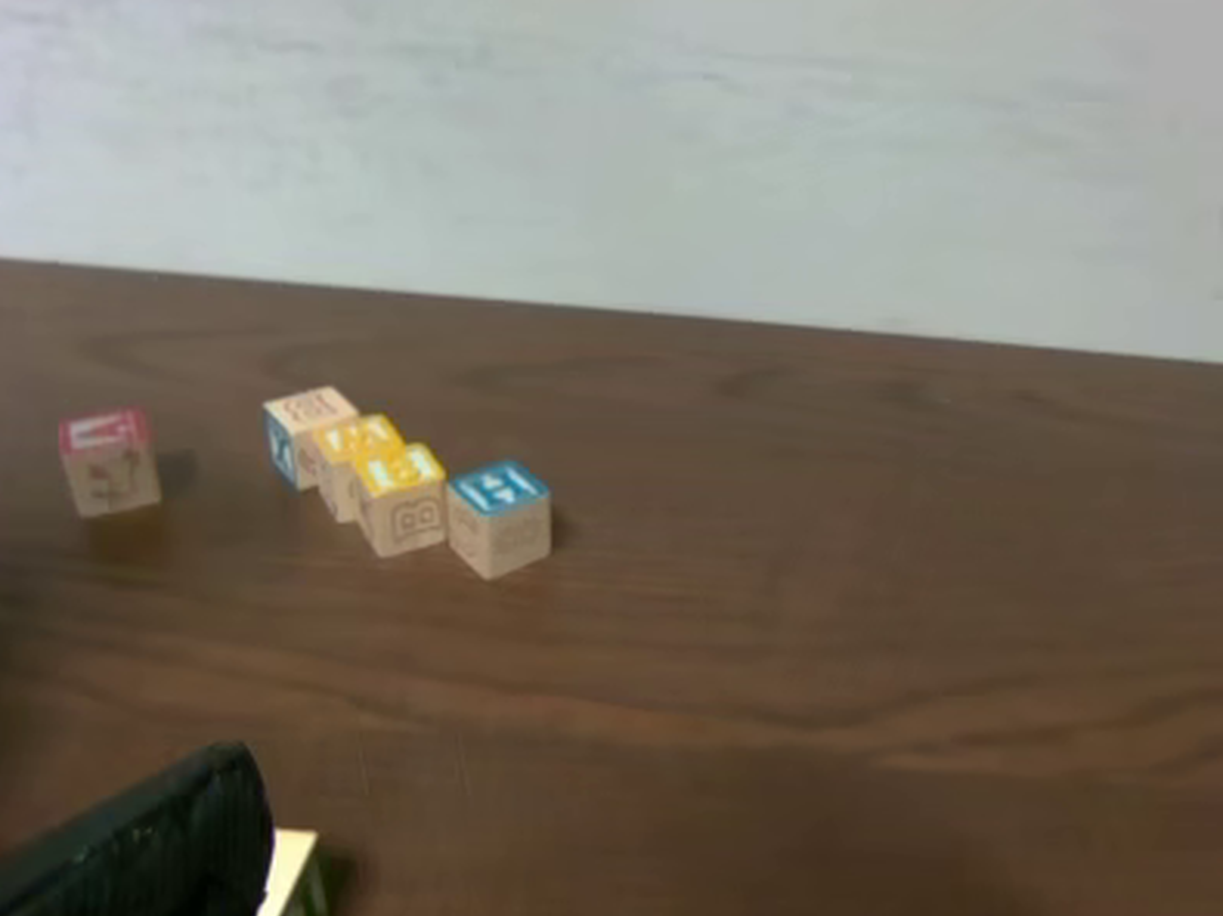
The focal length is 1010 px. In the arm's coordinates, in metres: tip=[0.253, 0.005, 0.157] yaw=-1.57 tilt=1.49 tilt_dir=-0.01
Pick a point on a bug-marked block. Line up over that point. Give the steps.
Bug-marked block: pixel (500, 502)
Where the gripper would land: below the image
Error right in the image ~ -0.084 m
Error up in the image ~ 0.255 m
Image right, in the arm's axes = (cos(yaw), sin(yaw)) = (cos(-1.57), sin(-1.57)) = (0.001, -1.000)
Image up, in the arm's axes = (-sin(yaw), cos(yaw)) = (1.000, 0.001)
Move = error right * image right + error up * image up = -0.084 * (0.001, -1.000) + 0.255 * (1.000, 0.001) = (0.255, 0.084) m
Goal = tip + move = (0.253, 0.005) + (0.255, 0.084) = (0.508, 0.089) m
Length of the move = sqrt(0.255**2 + 0.084**2) = 0.268 m
Lined up before moving (within 0.02 m)? 0.268 >= 0.02, so no
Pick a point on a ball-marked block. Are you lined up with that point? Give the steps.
Ball-marked block: pixel (314, 410)
Where the gripper would land: below the image
Error right in the image ~ -0.175 m
Error up in the image ~ 0.312 m
Image right, in the arm's axes = (cos(yaw), sin(yaw)) = (cos(-1.57), sin(-1.57)) = (0.001, -1.000)
Image up, in the arm's axes = (-sin(yaw), cos(yaw)) = (1.000, 0.001)
Move = error right * image right + error up * image up = -0.175 * (0.001, -1.000) + 0.312 * (1.000, 0.001) = (0.312, 0.175) m
Goal = tip + move = (0.253, 0.005) + (0.312, 0.175) = (0.565, 0.180) m
Length of the move = sqrt(0.312**2 + 0.175**2) = 0.358 m
Lined up (within 0.02 m)? 0.358 >= 0.02, so no
